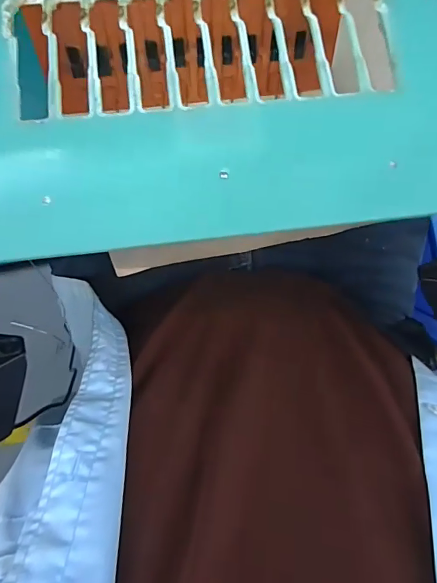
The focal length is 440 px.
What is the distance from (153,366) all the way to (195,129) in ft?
0.682

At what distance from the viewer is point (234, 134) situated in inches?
6.75

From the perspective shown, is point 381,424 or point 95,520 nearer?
point 95,520

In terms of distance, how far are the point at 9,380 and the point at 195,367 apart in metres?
0.121

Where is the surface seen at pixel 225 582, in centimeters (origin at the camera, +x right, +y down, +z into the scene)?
(0.3, 11.6, 20.0)

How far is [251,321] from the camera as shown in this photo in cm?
36.8

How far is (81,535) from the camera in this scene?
0.735 feet

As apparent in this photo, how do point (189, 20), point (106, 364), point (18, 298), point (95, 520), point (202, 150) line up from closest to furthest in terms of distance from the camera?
point (202, 150), point (95, 520), point (189, 20), point (106, 364), point (18, 298)

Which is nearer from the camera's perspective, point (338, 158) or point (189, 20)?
point (338, 158)

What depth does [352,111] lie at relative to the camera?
0.583 feet

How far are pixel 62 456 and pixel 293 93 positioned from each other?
22.5 cm

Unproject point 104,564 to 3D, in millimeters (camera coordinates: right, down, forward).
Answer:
(-51, 118, 215)

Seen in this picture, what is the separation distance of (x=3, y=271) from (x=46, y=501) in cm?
23.9

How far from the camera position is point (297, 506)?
0.722ft

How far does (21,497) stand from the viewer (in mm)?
259

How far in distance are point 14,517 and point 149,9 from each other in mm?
295

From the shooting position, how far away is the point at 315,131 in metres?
0.175

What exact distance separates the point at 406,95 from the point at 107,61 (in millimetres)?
188

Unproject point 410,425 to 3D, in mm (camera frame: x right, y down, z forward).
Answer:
(110, 74, 266)

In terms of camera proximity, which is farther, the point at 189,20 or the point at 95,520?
the point at 189,20

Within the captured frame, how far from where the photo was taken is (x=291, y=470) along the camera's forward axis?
236 mm

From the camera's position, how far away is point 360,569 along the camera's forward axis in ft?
0.653

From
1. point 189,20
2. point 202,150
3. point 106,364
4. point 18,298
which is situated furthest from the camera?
point 18,298
